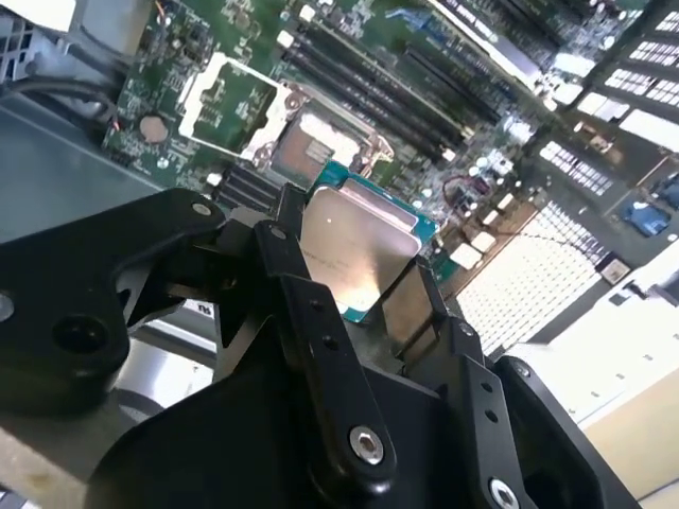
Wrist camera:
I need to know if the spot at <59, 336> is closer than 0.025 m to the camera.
No.

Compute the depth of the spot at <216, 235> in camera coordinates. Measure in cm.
10.4 cm.

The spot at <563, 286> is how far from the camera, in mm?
270 mm.

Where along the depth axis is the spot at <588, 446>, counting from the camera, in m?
0.092 m.

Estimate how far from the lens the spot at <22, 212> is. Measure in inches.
10.0 in.

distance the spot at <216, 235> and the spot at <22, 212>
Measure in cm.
22.1 cm.

